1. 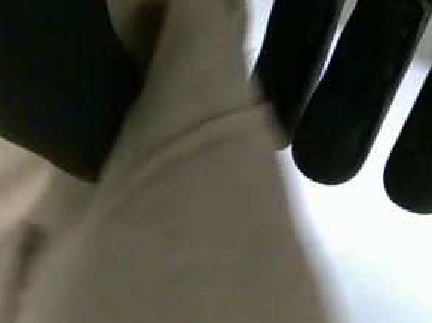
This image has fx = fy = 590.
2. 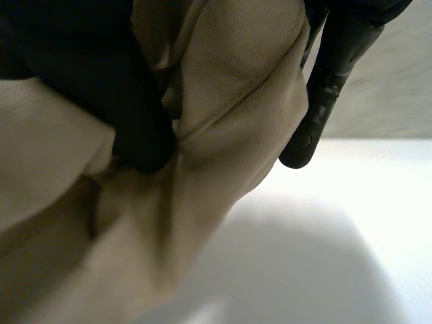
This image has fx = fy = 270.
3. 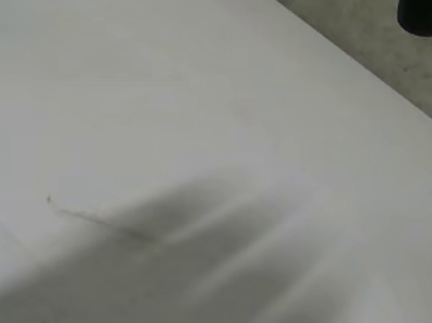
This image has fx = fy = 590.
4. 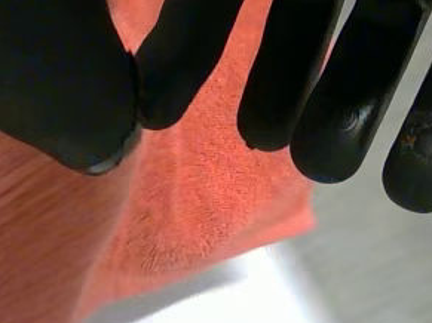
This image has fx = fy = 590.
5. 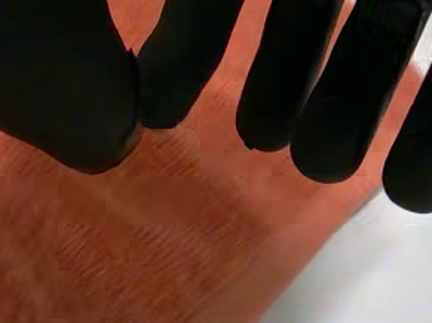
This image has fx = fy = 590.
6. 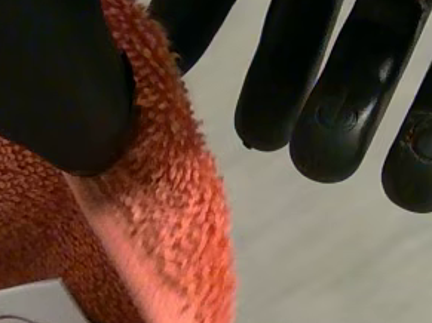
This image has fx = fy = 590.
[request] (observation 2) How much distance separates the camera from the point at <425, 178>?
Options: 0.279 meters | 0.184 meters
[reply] 0.279 meters
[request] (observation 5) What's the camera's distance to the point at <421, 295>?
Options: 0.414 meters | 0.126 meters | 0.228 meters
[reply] 0.228 meters
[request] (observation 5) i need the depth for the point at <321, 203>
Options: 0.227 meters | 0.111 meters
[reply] 0.227 meters
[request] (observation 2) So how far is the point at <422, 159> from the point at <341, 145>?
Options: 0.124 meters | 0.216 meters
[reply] 0.124 meters
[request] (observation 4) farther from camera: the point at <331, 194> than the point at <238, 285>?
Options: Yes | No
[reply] Yes
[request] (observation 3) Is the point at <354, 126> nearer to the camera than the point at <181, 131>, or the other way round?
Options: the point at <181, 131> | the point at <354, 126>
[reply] the point at <181, 131>
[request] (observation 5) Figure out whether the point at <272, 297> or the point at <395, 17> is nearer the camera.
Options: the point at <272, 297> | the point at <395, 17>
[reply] the point at <395, 17>
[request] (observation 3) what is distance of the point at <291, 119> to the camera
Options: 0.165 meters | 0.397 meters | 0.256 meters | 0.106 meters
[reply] 0.397 meters
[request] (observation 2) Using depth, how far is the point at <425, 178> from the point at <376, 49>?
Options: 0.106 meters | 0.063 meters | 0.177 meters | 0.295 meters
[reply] 0.295 meters
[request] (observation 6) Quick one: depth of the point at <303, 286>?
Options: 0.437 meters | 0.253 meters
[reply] 0.437 meters
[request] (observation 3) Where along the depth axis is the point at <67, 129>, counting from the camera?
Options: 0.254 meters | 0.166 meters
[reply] 0.254 meters
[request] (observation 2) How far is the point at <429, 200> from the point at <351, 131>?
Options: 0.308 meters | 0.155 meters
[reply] 0.308 meters
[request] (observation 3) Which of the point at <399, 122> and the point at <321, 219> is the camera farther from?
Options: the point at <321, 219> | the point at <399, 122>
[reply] the point at <399, 122>
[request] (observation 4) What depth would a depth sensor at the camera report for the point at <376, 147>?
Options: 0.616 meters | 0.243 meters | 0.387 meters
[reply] 0.616 meters
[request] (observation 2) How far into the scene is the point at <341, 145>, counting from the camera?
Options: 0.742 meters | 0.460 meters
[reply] 0.460 meters
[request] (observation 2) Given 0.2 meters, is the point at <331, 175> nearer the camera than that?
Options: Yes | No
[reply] No
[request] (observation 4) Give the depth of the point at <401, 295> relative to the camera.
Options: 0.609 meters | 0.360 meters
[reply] 0.609 meters
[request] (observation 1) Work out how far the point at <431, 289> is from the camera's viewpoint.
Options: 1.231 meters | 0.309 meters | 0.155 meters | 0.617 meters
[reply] 0.309 meters
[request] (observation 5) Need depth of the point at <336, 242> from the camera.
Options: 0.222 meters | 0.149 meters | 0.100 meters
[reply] 0.222 meters
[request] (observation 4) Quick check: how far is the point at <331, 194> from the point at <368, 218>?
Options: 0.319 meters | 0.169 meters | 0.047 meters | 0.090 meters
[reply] 0.047 meters
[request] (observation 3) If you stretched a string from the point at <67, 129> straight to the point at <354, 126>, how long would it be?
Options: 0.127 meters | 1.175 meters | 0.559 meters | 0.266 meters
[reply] 0.266 meters
